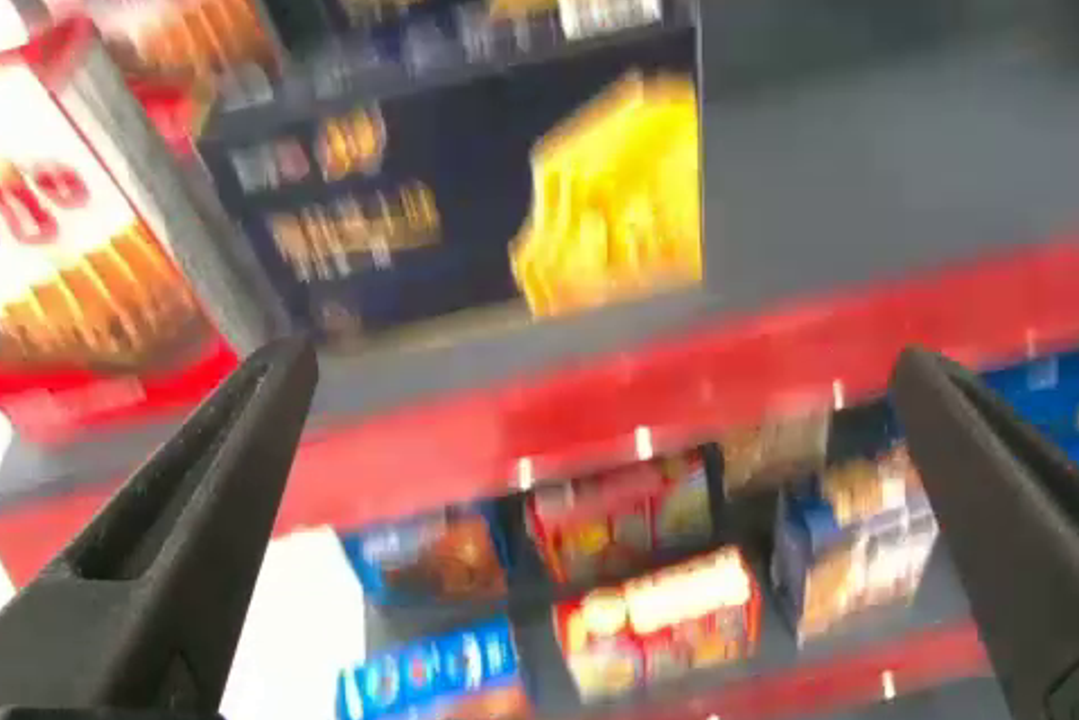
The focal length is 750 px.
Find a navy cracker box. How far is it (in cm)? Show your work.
Location: (457, 172)
Edge pixels: (218, 195), (696, 137)
Size in pixels = sqrt((696 - 218)^2 + (195 - 137)^2) = 482 px
Real size ≈ 15.4 cm
Distance = focal length * real size / size in pixels = 750 * 15.4 / 482 = 24.0 cm
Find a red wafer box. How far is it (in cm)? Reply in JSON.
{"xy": [5, 190], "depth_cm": 21.6}
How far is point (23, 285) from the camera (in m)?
0.241
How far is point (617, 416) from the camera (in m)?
0.287
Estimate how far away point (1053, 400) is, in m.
0.533
